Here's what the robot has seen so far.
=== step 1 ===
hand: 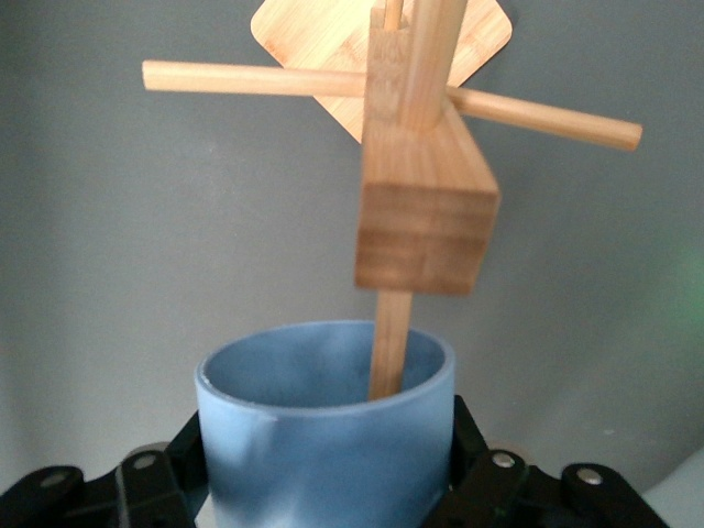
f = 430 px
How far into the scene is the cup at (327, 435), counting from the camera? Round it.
Maybe 9 cm.
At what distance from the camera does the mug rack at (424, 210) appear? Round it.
That's 8 cm.
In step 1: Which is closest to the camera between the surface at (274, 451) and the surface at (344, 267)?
The surface at (274, 451) is closer.
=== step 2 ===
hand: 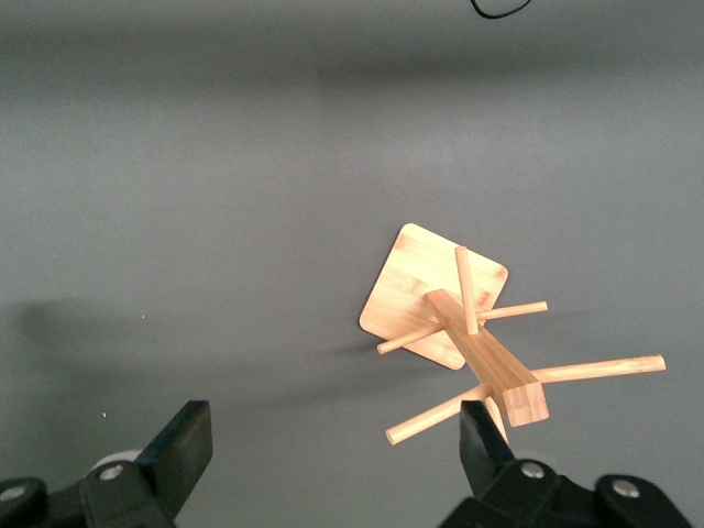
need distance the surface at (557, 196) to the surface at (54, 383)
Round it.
Estimated: 77 cm.
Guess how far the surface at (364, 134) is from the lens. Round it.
58 cm or so.
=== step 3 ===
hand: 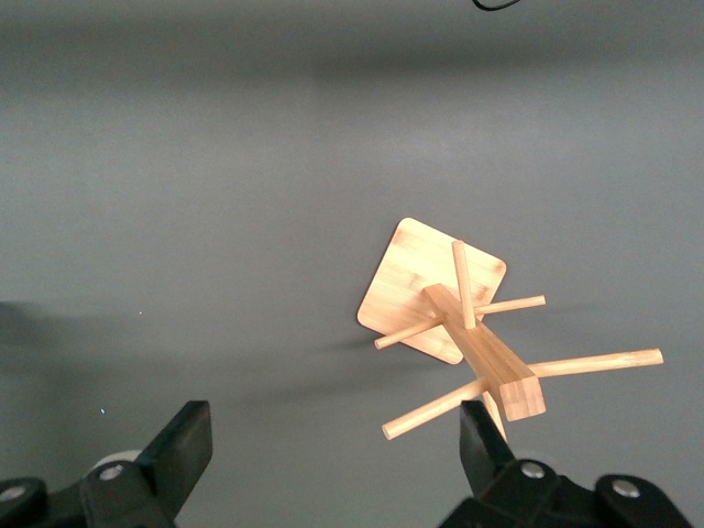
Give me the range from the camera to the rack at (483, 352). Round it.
32 cm or so.
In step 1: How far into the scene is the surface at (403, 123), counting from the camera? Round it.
Maybe 10 cm.
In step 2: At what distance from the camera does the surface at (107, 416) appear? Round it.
I'd estimate 62 cm.
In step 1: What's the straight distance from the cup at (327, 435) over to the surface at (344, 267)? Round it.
Approximately 42 cm.
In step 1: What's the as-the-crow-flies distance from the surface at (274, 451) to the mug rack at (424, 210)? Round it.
They're about 6 cm apart.
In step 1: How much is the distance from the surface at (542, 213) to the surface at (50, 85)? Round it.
I'd say 51 cm.
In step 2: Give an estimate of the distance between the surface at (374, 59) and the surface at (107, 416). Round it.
It comes to 63 cm.
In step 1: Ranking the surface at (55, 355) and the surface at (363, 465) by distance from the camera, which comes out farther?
The surface at (55, 355), I'd say.
